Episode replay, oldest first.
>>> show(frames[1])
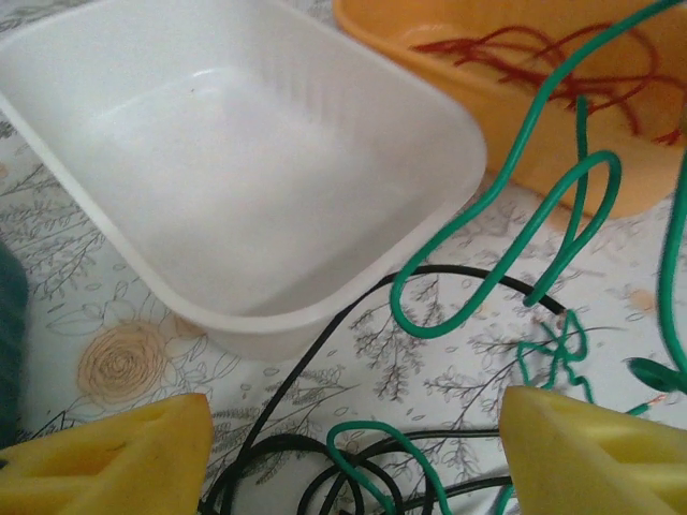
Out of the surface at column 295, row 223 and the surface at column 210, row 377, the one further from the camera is the surface at column 295, row 223.
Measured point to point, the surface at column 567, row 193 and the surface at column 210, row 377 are twenty-two centimetres apart.
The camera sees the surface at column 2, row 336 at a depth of seventeen centimetres.
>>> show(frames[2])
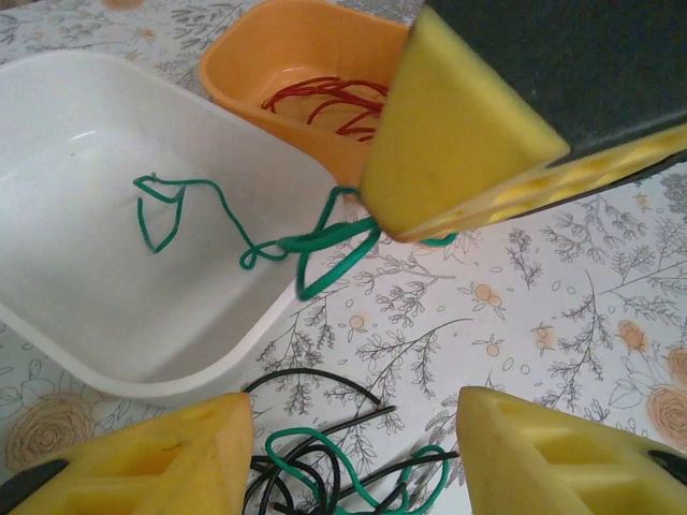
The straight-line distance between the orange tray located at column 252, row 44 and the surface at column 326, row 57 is seven centimetres.
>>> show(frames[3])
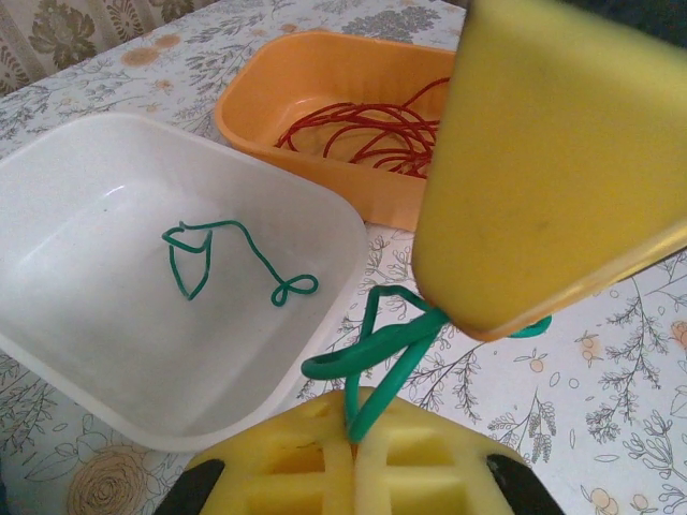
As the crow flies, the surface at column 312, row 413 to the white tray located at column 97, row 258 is twenty-eight centimetres.
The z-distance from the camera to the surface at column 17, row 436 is twenty-three centimetres.
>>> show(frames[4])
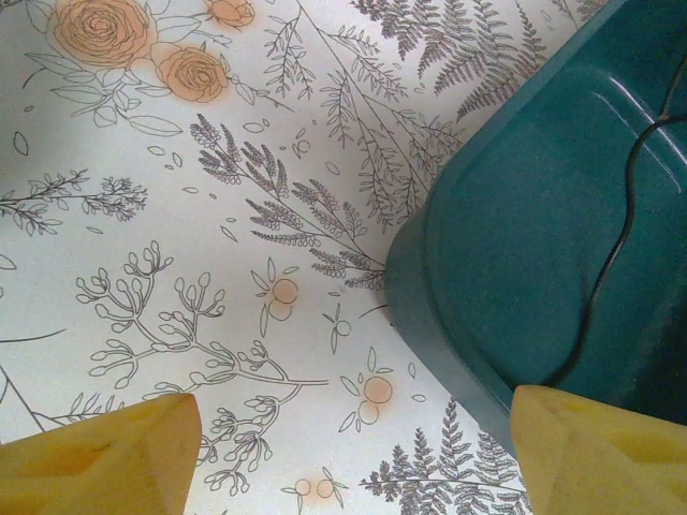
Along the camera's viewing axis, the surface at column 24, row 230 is fifteen centimetres out.
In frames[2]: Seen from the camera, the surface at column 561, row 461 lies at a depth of seven centimetres.
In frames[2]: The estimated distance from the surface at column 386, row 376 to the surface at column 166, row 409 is twelve centimetres.
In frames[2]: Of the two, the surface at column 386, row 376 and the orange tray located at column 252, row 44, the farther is the orange tray located at column 252, row 44.
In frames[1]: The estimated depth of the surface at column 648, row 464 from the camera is six centimetres.
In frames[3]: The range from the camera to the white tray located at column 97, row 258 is thirty centimetres.
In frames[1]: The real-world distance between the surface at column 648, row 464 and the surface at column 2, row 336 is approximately twenty-one centimetres.
